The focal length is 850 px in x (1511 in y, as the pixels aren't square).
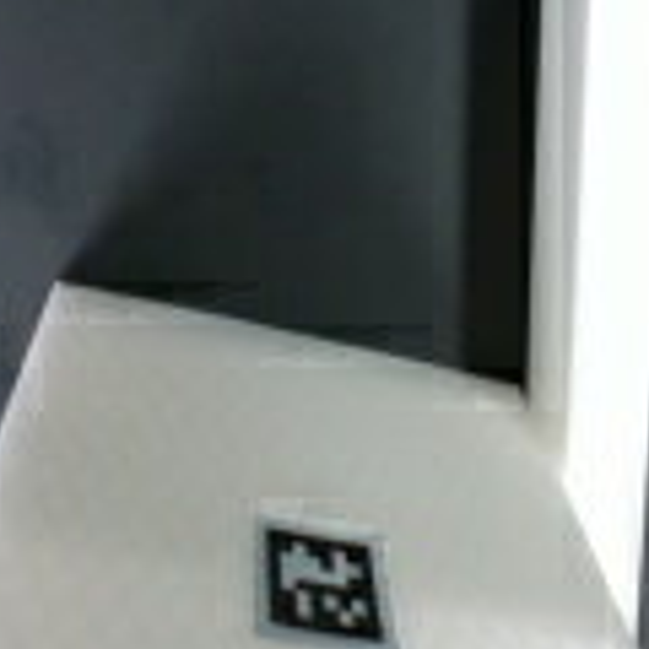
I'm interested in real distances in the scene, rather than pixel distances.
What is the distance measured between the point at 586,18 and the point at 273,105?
0.07 meters

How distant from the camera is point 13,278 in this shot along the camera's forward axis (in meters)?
0.21

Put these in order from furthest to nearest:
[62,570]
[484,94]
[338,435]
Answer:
[484,94]
[338,435]
[62,570]

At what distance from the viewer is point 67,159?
205mm

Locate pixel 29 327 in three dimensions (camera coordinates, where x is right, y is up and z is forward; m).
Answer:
(-0.072, -0.001, 0.212)

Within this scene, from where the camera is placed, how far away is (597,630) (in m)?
0.15

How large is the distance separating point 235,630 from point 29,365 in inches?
2.79

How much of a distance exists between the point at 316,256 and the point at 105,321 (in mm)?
52

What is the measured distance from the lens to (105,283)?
8.34 inches

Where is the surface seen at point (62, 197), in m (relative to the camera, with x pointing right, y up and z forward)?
(-0.062, 0.017, 0.207)

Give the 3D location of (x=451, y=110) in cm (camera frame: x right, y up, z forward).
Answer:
(3.1, 3.0, 21.1)

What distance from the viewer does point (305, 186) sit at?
0.21 meters

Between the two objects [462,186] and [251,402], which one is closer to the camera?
[251,402]

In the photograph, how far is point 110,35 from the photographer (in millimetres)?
201

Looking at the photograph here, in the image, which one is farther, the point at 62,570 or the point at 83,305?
the point at 83,305

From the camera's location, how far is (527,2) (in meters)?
0.21

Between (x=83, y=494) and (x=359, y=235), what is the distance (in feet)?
0.29

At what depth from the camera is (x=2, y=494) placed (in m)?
0.14

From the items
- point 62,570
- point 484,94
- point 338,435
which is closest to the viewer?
point 62,570

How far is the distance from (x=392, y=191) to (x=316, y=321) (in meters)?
0.03

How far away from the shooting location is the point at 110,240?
0.21m

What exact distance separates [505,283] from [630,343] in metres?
0.04

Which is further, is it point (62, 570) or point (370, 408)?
point (370, 408)
